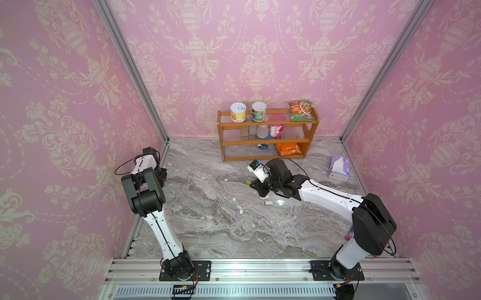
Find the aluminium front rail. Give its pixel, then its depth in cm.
(113, 270), 78.3 cm
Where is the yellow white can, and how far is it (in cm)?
(238, 110), 86.6 cm
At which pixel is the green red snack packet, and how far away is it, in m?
(301, 110), 0.889 m
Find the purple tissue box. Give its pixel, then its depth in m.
(340, 169), 0.998 m
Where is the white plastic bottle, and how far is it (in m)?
(262, 130), 1.007 m
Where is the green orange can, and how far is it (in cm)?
(258, 108), 86.2 cm
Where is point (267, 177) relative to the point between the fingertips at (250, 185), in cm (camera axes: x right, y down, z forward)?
6.8, -4.6, -7.6
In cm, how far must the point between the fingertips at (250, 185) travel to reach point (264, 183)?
11.6
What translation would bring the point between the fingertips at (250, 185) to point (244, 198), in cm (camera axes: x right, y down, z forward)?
-2.8, 8.5, 10.5
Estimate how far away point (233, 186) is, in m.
1.00
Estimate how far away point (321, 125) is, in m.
1.19
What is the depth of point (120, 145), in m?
0.83
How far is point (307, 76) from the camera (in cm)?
93.0
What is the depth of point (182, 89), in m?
0.99
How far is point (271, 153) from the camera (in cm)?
115.0
